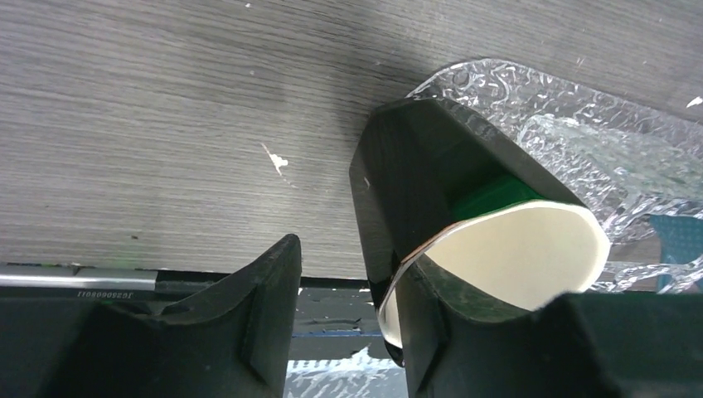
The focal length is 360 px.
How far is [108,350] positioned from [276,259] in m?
0.075

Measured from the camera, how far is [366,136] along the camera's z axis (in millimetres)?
192

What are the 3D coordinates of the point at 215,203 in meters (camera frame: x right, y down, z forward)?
(-0.085, 0.001, 0.223)

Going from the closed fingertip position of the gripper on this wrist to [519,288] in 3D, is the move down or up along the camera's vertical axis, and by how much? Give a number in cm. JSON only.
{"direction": "down", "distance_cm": 1.9}

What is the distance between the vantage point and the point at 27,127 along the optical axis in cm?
17.6

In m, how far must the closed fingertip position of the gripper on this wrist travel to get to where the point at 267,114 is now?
0.090

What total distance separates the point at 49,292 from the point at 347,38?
10.05 inches

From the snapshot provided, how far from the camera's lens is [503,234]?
6.05 inches

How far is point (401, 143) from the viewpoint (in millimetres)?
155

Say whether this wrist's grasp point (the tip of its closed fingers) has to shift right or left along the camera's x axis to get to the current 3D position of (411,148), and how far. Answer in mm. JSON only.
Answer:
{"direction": "right", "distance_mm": 27}

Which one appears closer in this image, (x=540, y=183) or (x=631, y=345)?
(x=631, y=345)

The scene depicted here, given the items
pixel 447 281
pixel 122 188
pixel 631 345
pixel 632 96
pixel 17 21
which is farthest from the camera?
pixel 632 96

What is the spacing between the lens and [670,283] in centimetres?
21.5

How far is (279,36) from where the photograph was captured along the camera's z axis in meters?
0.171

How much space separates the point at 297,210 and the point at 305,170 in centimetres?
3.1

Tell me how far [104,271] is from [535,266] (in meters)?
0.262

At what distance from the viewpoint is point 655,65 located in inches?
8.55

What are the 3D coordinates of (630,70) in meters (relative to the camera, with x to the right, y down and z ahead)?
(0.171, -0.080, 0.216)

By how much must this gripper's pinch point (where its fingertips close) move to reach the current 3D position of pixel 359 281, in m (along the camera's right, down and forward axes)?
(0.009, 0.048, 0.147)

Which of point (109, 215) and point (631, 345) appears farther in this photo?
point (109, 215)

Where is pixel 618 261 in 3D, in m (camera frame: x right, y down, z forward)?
(0.144, 0.032, 0.190)

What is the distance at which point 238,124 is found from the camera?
0.194m

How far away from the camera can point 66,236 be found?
21.9 centimetres

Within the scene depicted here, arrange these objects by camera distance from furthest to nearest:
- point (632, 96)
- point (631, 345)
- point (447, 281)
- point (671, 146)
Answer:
point (671, 146) > point (632, 96) > point (447, 281) > point (631, 345)

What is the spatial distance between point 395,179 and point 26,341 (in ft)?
0.391

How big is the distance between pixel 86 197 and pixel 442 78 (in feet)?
0.702

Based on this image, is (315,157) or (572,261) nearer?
(572,261)
